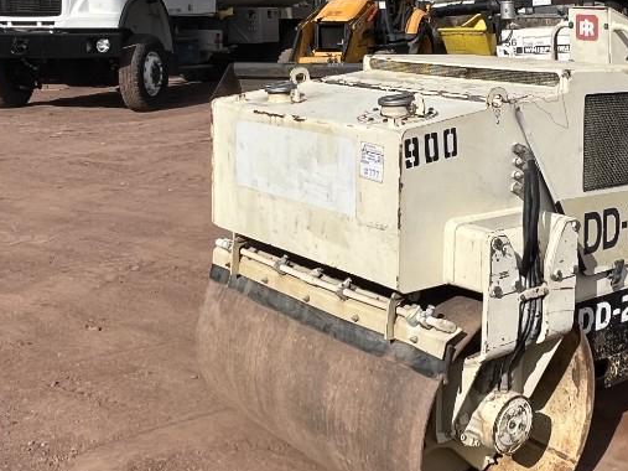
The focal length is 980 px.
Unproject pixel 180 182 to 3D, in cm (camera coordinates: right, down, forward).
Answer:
(-119, -48, 894)

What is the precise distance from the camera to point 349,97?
3.48 meters

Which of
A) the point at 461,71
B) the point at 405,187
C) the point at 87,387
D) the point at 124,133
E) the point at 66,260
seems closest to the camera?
the point at 405,187

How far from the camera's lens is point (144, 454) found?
403cm

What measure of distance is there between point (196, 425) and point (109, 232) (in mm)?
3252

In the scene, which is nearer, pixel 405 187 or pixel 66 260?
pixel 405 187

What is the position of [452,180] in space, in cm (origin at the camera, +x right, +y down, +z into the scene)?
(43, -17, 301)

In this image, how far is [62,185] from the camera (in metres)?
8.85

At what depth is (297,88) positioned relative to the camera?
362 cm

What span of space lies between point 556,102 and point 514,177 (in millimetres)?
296

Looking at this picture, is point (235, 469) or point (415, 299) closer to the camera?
point (415, 299)

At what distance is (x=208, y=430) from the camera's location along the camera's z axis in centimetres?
420

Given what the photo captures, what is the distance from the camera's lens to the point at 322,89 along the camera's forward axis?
3.65m

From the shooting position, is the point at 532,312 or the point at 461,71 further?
the point at 461,71

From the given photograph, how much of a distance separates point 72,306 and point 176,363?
1.10 metres

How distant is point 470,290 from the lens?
3093 mm

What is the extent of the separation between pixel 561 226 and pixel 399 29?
11841 mm

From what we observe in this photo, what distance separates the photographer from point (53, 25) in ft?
43.9

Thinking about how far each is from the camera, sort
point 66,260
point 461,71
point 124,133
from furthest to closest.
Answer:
point 124,133
point 66,260
point 461,71

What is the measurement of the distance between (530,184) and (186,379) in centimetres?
230

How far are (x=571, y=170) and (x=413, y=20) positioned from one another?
1175 centimetres

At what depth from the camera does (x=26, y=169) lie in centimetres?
960

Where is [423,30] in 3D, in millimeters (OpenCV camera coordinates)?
(1644, -3099, 14526)
